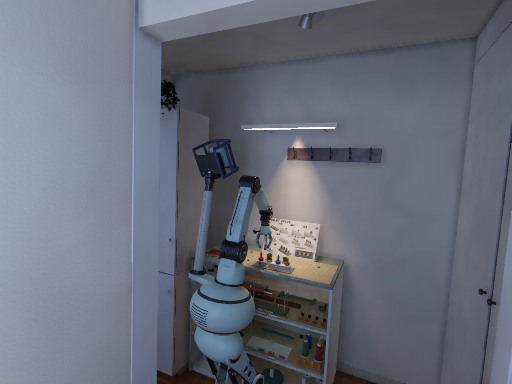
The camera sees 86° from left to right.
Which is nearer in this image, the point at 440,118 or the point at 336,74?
the point at 440,118

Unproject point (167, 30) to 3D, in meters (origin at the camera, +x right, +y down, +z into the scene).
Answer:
(-0.306, -0.559, 0.944)

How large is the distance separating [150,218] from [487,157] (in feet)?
5.315

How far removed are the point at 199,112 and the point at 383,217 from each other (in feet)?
6.017

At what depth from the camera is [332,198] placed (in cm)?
211.5

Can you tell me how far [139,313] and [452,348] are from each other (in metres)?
1.832

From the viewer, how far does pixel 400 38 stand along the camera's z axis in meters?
1.761

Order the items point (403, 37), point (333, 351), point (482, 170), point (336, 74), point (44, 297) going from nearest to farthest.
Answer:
point (44, 297) → point (482, 170) → point (403, 37) → point (333, 351) → point (336, 74)

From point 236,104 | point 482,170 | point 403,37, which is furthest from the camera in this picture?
point 236,104

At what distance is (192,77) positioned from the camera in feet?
8.496

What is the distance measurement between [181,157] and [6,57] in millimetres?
1252

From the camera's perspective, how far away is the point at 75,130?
77.5 centimetres

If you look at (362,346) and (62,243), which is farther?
(362,346)

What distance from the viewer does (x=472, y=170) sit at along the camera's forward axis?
62.02 inches

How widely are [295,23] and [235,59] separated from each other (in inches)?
28.10

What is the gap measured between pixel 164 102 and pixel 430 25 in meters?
1.684

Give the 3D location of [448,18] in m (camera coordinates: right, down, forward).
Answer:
(1.069, -0.963, 1.516)

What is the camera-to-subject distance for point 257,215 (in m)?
2.391

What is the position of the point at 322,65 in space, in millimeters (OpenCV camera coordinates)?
(509, -968, 2088)

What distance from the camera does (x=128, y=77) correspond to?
919 millimetres

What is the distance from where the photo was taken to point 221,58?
2214mm

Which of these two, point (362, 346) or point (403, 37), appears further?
point (362, 346)

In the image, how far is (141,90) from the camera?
3.168 feet
